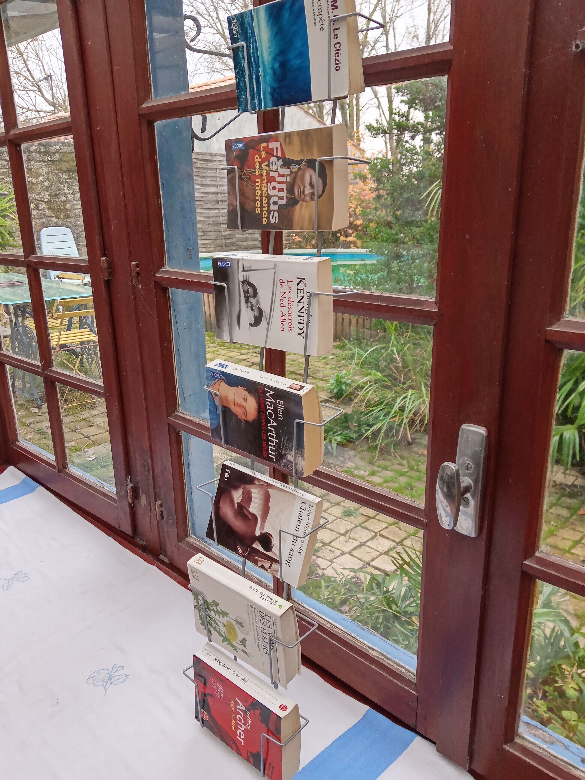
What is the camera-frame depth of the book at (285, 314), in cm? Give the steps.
Edge pixels: (214, 303), (332, 304)
Real size parallel to the image plane ≈ 14.8 cm
Size in pixels = sqrt((332 - 214)^2 + (304 - 303)^2) = 118 px
Focal length ≈ 630 px
Distance = focal length * real size / size in pixels = 630 * 14.8 / 118 = 79.0 cm
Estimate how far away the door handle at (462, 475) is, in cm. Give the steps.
Edge pixels: (470, 424), (457, 532)
Real size parallel to the image plane ≈ 12.8 cm
Size in pixels = sqrt((470 - 457)^2 + (532 - 424)^2) = 109 px
Distance = focal length * real size / size in pixels = 630 * 12.8 / 109 = 74.0 cm
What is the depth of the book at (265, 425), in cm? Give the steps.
Edge pixels: (209, 417), (323, 417)
Real size parallel to the image plane ≈ 14.8 cm
Size in pixels = 323 - 209 = 114 px
Distance = focal length * real size / size in pixels = 630 * 14.8 / 114 = 81.8 cm
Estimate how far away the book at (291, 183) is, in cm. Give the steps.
Edge pixels: (227, 177), (348, 177)
Real size parallel to the image plane ≈ 14.5 cm
Size in pixels = 348 - 227 = 121 px
Distance = focal length * real size / size in pixels = 630 * 14.5 / 121 = 75.5 cm
